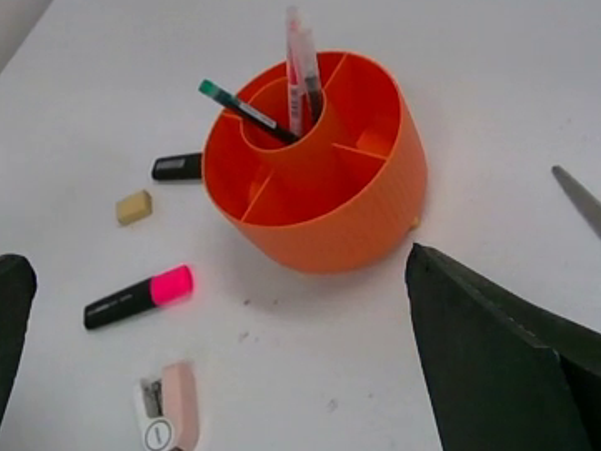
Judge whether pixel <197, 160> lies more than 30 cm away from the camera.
yes

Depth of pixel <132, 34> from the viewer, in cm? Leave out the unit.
76.4

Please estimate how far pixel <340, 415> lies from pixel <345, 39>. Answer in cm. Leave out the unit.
34.5

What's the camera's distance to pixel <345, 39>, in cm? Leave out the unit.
61.5

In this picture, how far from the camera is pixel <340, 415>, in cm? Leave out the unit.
44.3

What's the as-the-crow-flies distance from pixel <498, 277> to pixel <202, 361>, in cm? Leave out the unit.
22.3

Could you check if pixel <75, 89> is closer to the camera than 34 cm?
no

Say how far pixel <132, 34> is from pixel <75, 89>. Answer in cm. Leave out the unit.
9.5

